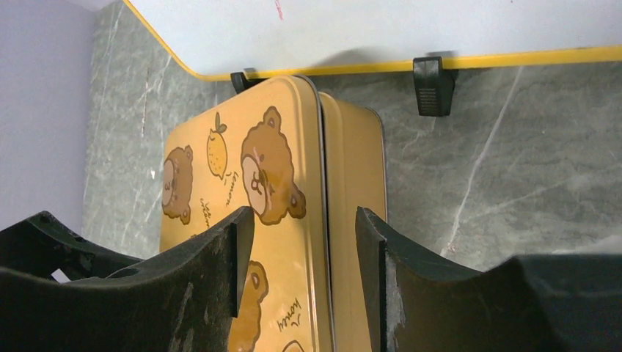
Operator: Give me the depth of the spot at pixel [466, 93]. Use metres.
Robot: 0.172 metres
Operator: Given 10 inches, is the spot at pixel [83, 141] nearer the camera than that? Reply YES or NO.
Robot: NO
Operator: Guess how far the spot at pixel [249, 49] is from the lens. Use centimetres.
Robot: 22.8 centimetres
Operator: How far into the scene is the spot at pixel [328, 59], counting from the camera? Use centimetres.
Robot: 19.5 centimetres
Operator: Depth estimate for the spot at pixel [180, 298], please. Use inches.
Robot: 3.0 inches
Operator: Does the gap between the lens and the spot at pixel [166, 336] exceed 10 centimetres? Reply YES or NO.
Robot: NO
